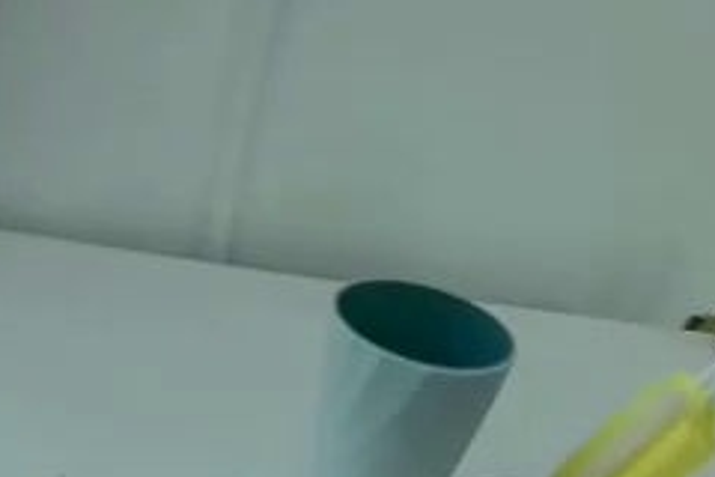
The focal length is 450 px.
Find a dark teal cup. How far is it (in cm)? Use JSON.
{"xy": [418, 403], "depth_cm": 15.9}
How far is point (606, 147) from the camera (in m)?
0.616
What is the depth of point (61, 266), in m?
0.354
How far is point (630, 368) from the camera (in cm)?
48.9
